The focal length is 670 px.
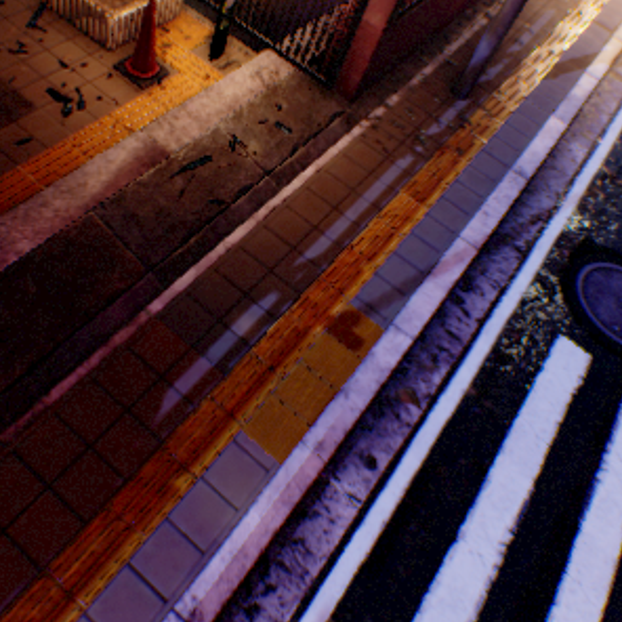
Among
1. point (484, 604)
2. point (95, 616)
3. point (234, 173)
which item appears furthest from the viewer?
point (234, 173)

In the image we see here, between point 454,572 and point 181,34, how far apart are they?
18.0ft

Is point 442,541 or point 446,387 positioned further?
point 446,387

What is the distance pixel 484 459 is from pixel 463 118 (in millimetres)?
3939

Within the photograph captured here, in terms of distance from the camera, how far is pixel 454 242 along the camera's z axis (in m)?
6.54

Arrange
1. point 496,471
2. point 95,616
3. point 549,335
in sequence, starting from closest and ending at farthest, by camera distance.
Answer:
1. point 95,616
2. point 496,471
3. point 549,335

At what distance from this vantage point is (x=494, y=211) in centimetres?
696

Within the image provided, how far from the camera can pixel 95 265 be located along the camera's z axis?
501 centimetres

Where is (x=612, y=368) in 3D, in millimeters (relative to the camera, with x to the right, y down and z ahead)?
(2730, 474, 6594)

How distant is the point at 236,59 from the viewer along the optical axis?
6.75 meters

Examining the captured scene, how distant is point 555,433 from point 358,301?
1.96m

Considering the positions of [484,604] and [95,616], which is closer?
[95,616]

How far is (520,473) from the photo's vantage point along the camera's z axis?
224 inches

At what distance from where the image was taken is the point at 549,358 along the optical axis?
253 inches

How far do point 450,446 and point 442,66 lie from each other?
4.82 meters

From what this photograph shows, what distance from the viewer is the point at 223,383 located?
197 inches

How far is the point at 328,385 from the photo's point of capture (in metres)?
5.28

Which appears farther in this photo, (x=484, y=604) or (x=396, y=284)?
(x=396, y=284)

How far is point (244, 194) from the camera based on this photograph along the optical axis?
608cm

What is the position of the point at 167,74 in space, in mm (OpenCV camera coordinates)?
(-1414, -2316, 6205)

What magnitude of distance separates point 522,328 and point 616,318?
1.14m

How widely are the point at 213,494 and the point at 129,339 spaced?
1.26 m

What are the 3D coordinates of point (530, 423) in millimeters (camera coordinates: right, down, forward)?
(1791, 885, 5970)
